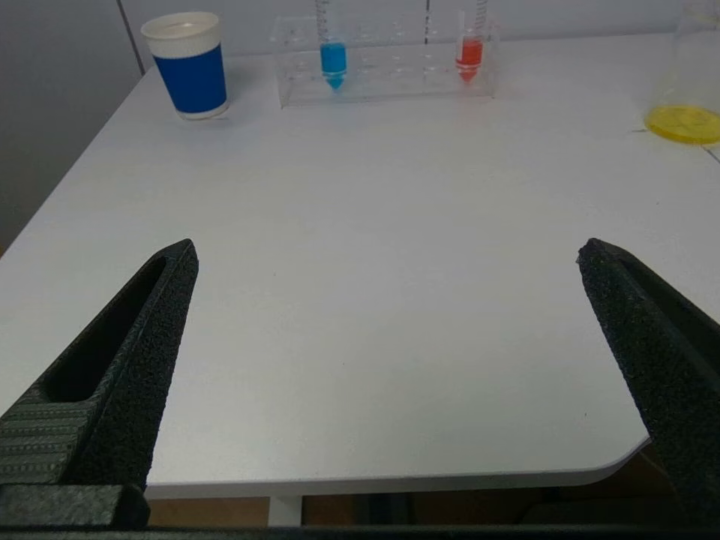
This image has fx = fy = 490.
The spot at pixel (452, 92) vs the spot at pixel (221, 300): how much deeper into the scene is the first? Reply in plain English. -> That's about 21.5 centimetres.
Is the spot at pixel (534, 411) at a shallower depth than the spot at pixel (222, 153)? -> Yes.
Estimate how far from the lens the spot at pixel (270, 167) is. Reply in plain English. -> The depth is 49.3 centimetres.
